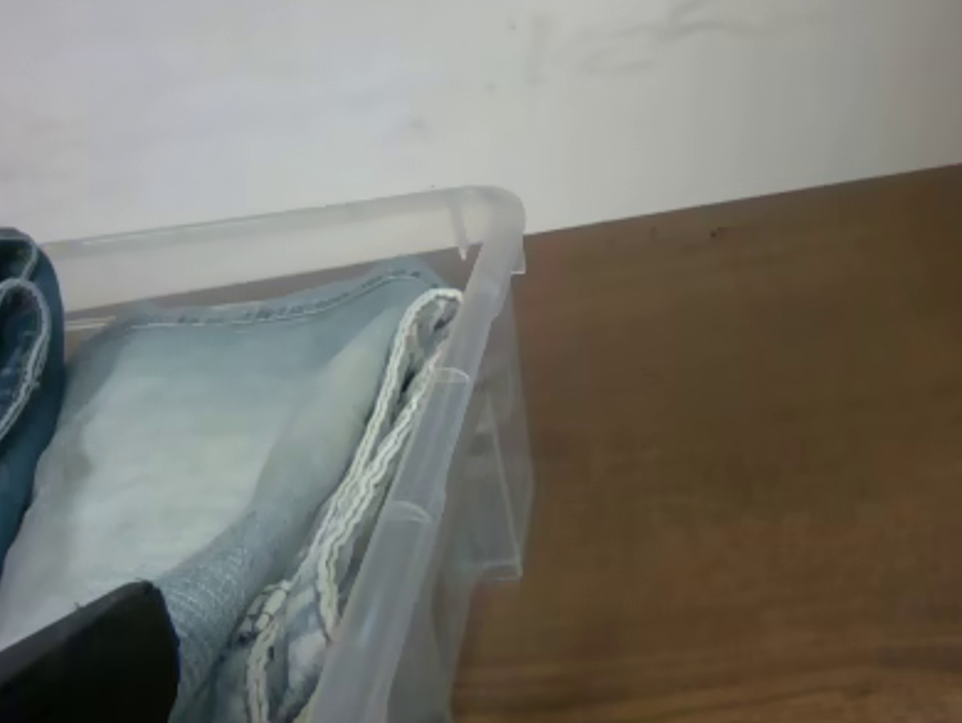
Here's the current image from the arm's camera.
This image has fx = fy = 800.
Before approaching the container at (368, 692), the arm must first move 0.032 metres left and 0.041 metres down.
The approach depth from the fingertips to the container is about 0.026 metres.
